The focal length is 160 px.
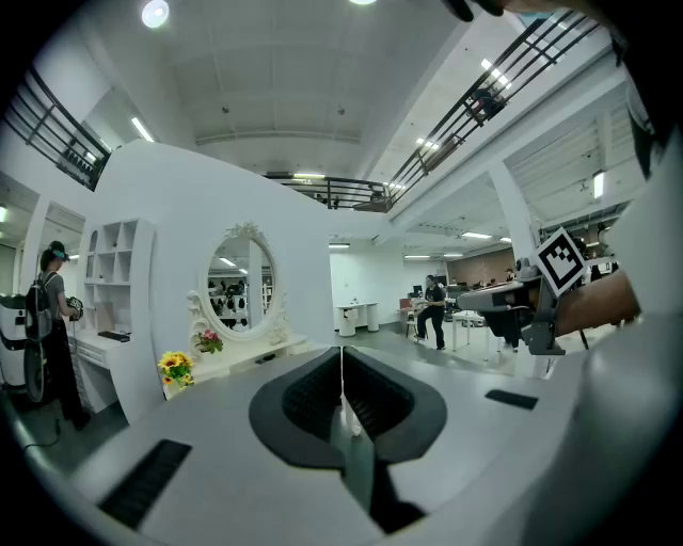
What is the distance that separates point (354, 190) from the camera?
12.098 feet

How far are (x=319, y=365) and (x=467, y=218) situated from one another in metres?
4.740

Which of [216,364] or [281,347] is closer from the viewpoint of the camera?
[216,364]

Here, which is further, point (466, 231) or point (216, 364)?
point (466, 231)

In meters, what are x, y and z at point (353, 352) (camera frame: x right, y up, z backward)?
(0.008, -0.052, -0.096)

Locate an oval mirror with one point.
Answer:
(240,287)

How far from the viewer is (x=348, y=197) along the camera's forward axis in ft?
12.008

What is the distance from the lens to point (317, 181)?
11.682 ft

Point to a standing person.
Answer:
(57,324)

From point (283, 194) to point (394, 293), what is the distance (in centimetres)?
430.9

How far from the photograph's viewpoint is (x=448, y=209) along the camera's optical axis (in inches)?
108.63

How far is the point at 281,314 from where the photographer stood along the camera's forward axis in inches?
41.30

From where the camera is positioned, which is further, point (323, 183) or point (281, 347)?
point (323, 183)

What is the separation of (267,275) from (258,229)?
0.316m

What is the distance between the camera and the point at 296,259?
139.7 centimetres

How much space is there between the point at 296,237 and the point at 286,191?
50.8cm

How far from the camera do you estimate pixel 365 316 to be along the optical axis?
171.71 inches

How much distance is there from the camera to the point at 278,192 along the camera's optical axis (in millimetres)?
1425

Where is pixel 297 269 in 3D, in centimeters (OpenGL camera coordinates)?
(-38.3, 1.7, -138.3)
